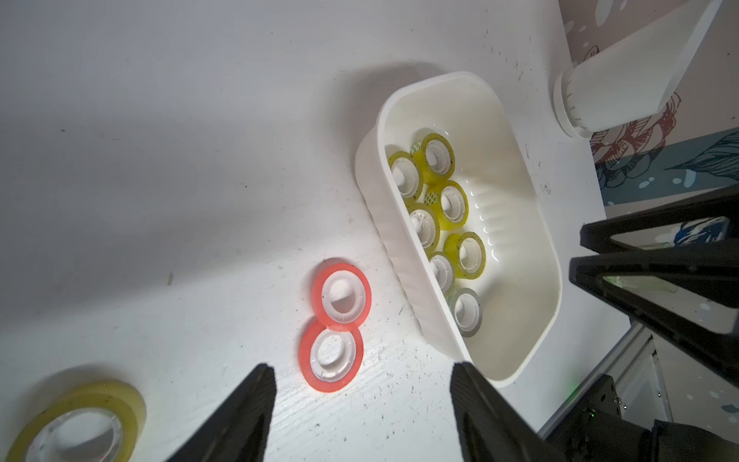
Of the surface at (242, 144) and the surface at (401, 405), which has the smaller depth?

surface at (242, 144)

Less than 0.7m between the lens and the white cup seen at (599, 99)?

Yes.

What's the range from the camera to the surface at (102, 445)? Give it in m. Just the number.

0.146

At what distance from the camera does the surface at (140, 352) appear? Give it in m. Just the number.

0.159

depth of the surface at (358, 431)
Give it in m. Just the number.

0.218

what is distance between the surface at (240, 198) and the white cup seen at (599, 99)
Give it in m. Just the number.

0.516

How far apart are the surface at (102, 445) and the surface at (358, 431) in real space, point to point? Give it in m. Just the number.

0.166

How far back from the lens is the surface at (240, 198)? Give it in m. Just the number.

0.195

